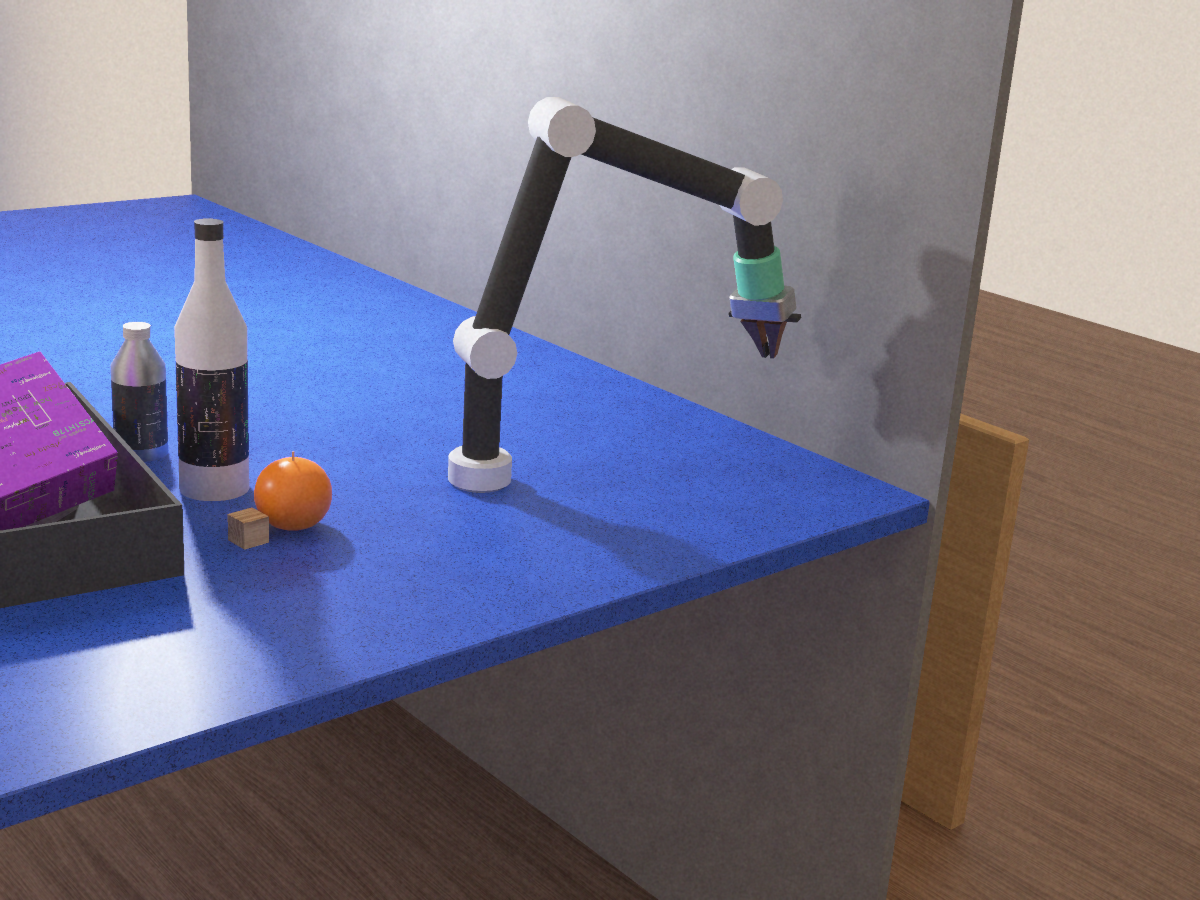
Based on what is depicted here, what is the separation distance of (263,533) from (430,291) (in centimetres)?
102.3

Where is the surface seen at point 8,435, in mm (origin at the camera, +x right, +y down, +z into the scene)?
(-581, -14, 1563)

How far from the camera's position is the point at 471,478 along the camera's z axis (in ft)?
5.906

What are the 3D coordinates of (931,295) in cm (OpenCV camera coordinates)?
(37.9, -17.7, 182.1)

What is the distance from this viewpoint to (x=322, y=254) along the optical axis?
2.787 meters

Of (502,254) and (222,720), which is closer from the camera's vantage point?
(222,720)

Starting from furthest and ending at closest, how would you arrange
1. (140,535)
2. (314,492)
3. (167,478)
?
(167,478) → (314,492) → (140,535)

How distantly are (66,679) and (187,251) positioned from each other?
1509 mm

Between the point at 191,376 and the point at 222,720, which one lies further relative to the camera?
the point at 191,376

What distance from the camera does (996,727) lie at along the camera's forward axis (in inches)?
117.53

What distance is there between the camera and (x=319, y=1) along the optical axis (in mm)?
2693

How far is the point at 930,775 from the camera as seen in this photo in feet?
8.724

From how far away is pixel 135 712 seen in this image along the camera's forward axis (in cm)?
131.5

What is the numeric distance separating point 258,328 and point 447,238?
0.356 m

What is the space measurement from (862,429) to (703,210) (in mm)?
370

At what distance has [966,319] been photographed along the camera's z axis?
179.5 centimetres

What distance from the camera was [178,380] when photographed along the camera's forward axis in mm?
1704
